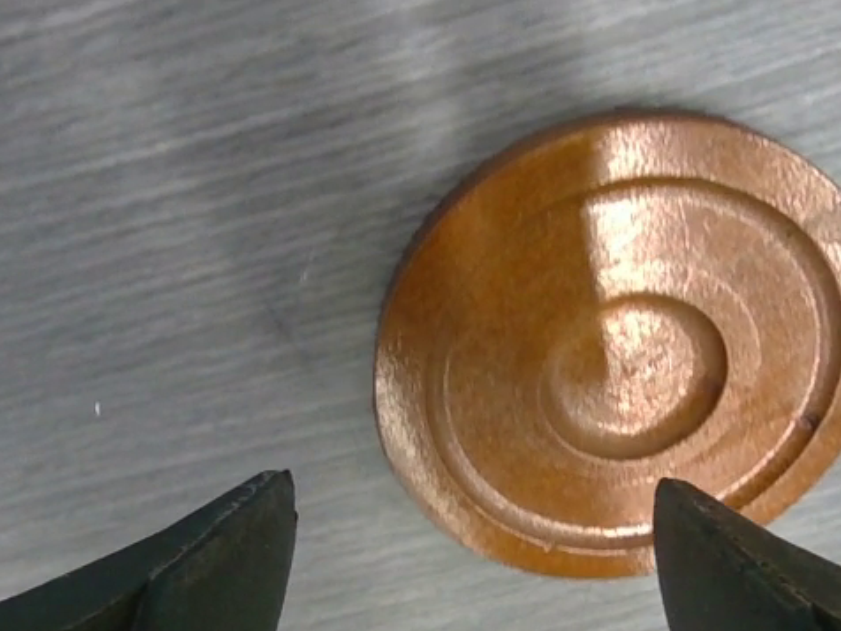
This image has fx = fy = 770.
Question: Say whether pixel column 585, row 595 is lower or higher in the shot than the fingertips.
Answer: Lower

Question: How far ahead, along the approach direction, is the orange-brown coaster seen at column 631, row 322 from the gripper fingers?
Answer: Approximately 0.033 m

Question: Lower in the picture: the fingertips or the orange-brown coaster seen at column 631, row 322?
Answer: The fingertips

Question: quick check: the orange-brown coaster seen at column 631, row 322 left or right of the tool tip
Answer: Right

